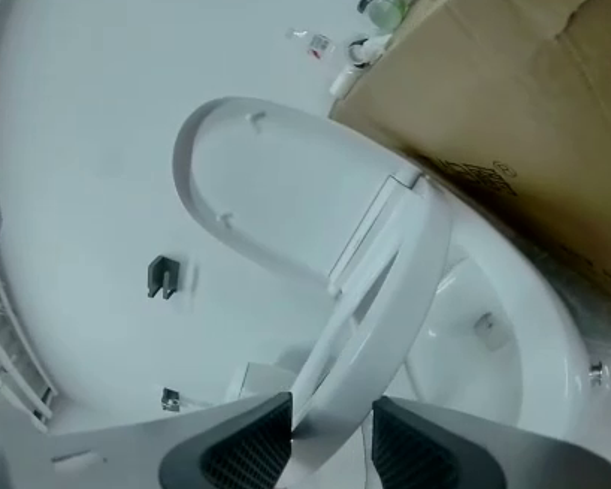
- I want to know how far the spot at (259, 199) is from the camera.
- about 56.3 centimeters
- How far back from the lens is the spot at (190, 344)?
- about 112.1 centimeters
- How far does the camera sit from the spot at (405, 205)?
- about 43.6 centimeters
